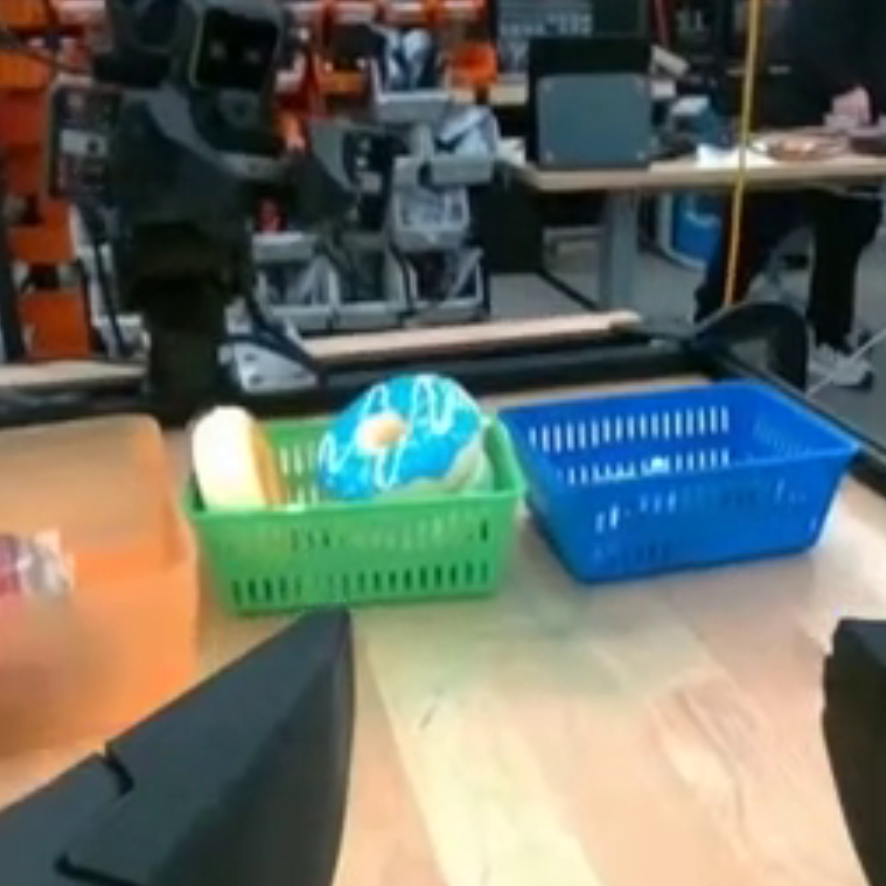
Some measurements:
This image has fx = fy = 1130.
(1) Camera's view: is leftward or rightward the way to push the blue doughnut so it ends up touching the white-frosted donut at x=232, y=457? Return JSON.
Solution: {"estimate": "leftward"}
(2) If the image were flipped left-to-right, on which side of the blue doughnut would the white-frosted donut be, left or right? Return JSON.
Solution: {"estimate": "right"}
